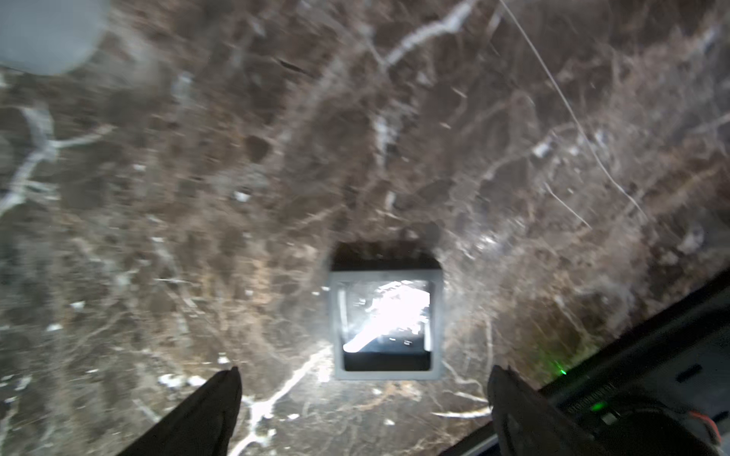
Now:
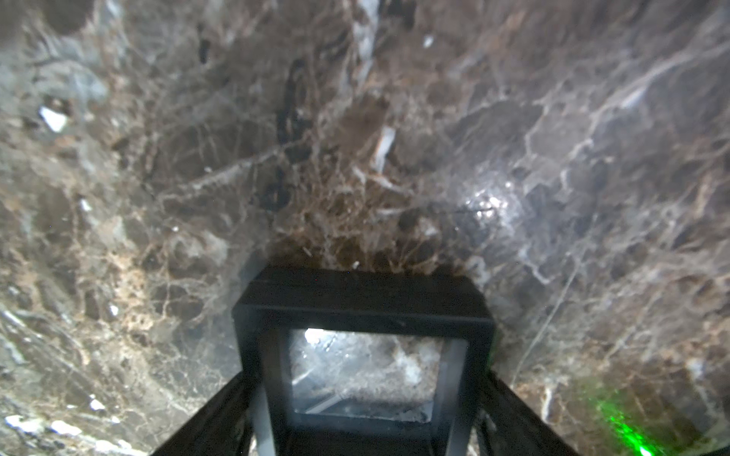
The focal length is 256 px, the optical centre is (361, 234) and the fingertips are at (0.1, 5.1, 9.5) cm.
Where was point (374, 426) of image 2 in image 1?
[395, 348]
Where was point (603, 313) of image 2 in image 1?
[504, 273]
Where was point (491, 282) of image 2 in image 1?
[447, 260]
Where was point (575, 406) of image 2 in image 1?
[505, 332]
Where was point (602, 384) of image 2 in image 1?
[515, 315]
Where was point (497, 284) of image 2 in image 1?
[450, 261]
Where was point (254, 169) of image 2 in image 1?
[332, 213]
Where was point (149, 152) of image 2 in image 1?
[284, 208]
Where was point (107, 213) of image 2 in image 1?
[258, 238]
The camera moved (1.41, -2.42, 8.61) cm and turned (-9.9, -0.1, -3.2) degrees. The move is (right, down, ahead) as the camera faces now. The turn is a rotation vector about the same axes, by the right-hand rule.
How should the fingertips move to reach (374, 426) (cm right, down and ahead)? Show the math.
Same point in image 1: (395, 348)
Lens distortion: small
With the camera's turn undone = (395, 348) rotated by (9.9, 0.1, 3.2) degrees = (389, 300)
Disparity in y = 300 − 426 = -126 px
Pixels from centre = 300 − 234 = 66 px
Depth = (focal length × move down − pixels from centre × move ahead) ÷ disparity = (256 × (-2.42) − 66 × 8.61) ÷ (-126) = (-619.52 − 568.26) ÷ (-126) = -1187.78 ÷ (-126) = 9.4 cm
Right of the camera ≈ 0.5 cm
Down from the camera ≈ 6.6 cm
Offset = (right, down, depth) − fingertips = (0.5, 6.6, 9.4) − (0.1, 5.1, 9.5) = (0.4, 1.5, -0.1) cm
Would closing now pinch that exact spot? maybe
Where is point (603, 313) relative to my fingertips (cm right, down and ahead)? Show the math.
Same point in image 1: (504, 273)
Lens distortion: small
With the camera's turn undone = (504, 273) rotated by (9.9, 0.1, 3.2) degrees = (501, 236)
Disparity in x = 501 − 603 = -102 px
Pixels from centre = 501 − 361 = 140 px
Depth = (focal length × move right − pixels from centre × move ahead) ÷ disparity = (256 × 1.41 − 140 × 8.61) ÷ (-102) = (360.96 − 1205.4) ÷ (-102) = -844.44 ÷ (-102) = 8.3 cm
Right of the camera ≈ 7.9 cm
Down from the camera ≈ 2.4 cm
Offset = (right, down, depth) − fingertips = (7.9, 2.4, 8.3) − (0.1, 5.1, 9.5) = (7.8, -2.7, -1.2) cm
Would closing now pinch that exact spot? no
